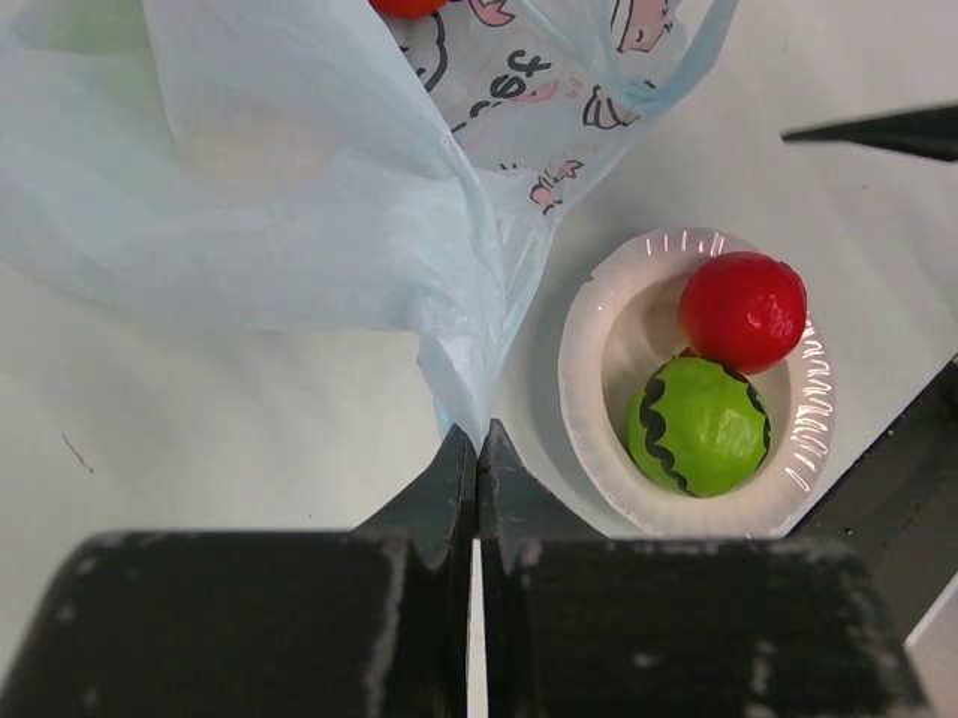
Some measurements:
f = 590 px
If you counted objects on each side of the photo's vertical midline, which side's count, right or left, would include the plastic bag at (220,163)? Answer: left
Ranked by vertical place in the image, with rank 1 nearest the top edge, which of the red fruit at (743,305) or the green fruit at (699,430) has the lower-numbered rank? Answer: the red fruit
Should the operator aim the camera further left or right to push the red fruit at (743,305) out of the frame sooner? Answer: left
